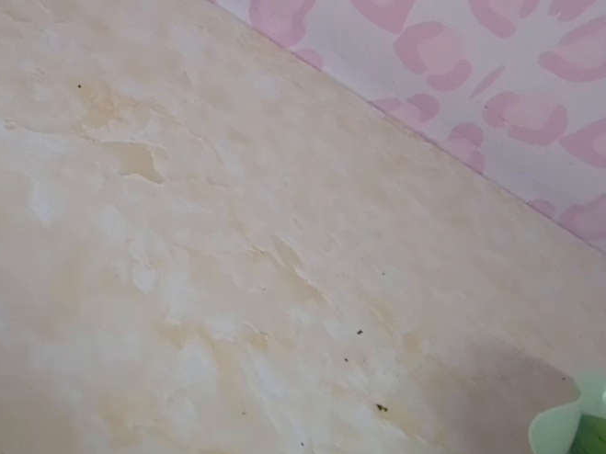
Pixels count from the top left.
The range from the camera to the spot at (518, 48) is 60.8 centimetres.
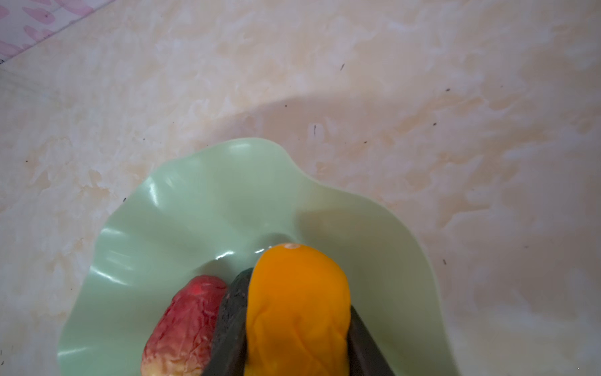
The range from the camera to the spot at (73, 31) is 32.1 centimetres.
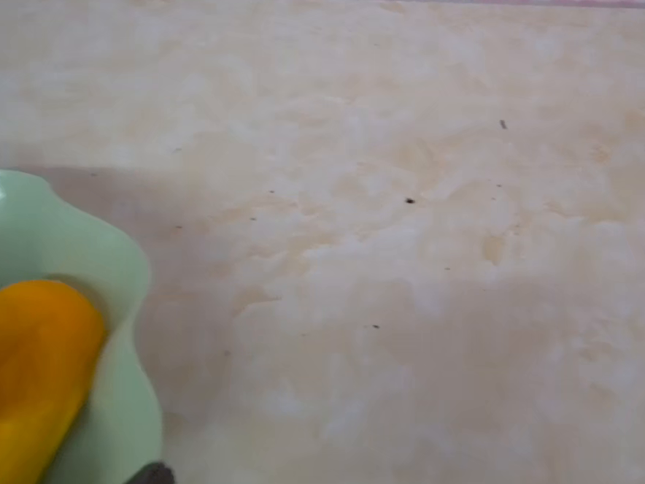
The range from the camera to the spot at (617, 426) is 22.6 centimetres.
